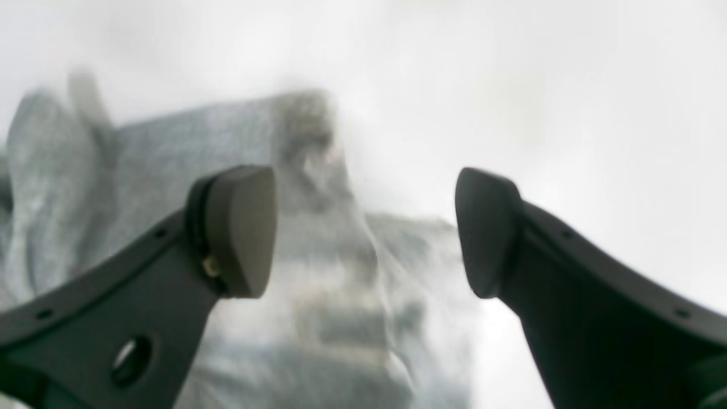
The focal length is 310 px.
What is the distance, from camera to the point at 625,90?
0.709 feet

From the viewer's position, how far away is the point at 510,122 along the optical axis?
0.209 m

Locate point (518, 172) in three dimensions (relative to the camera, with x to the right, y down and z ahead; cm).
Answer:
(10.5, -2.2, 21.1)

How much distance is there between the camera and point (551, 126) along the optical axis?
21.1cm

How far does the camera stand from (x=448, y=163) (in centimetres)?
20.7

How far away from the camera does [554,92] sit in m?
0.210

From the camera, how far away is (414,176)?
0.676 ft

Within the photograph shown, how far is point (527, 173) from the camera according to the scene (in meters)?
0.212

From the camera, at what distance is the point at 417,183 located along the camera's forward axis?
206 millimetres

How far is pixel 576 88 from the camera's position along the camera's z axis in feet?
0.695
